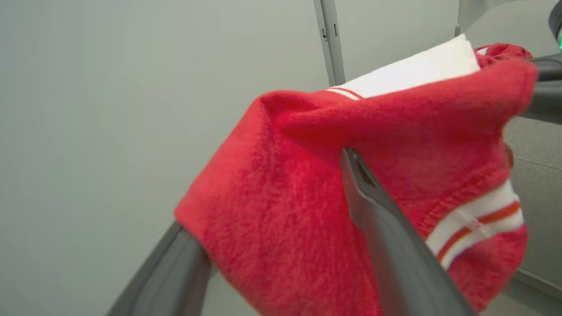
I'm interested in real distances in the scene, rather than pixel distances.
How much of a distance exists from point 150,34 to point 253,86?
235 millimetres

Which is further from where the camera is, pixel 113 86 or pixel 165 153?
pixel 165 153

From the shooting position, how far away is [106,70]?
0.394m

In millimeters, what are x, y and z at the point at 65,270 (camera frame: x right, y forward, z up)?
(-415, 470, -217)

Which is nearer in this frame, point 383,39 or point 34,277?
point 34,277

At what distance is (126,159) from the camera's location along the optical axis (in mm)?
468

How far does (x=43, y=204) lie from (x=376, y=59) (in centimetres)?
94.5

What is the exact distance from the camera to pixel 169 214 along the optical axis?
0.562m

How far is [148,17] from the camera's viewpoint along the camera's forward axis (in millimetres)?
398

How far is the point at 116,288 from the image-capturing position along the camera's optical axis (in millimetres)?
546

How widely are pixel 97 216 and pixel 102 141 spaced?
15.2cm

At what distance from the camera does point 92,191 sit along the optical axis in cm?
45.2

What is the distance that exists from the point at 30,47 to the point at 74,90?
0.258ft

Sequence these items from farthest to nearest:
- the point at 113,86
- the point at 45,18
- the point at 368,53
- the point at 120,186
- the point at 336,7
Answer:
the point at 368,53
the point at 336,7
the point at 120,186
the point at 113,86
the point at 45,18

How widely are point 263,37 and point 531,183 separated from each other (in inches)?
22.15

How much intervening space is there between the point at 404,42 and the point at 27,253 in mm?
1190

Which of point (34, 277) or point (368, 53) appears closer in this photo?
point (34, 277)

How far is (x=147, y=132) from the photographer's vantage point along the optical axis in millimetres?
473

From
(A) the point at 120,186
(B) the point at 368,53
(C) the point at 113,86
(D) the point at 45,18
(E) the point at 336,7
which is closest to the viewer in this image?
(D) the point at 45,18

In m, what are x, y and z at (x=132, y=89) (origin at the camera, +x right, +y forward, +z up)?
(-0.267, 0.429, 0.124)

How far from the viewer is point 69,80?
37.0cm

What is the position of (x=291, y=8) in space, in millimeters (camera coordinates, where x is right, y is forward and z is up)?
(26, 562, 363)

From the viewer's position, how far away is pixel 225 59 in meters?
0.513
